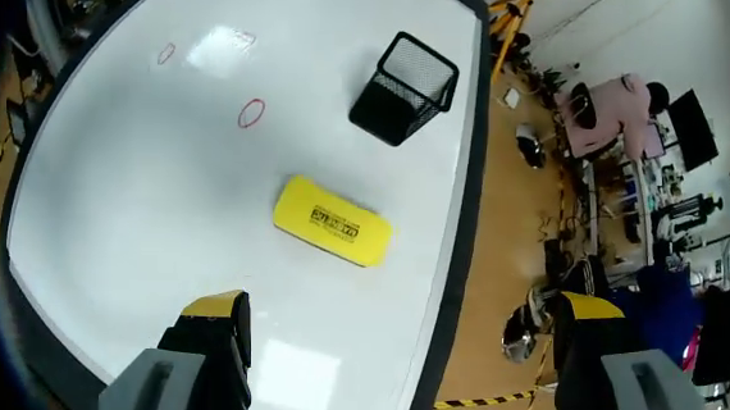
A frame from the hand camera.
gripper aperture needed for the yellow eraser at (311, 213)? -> 0.048 m
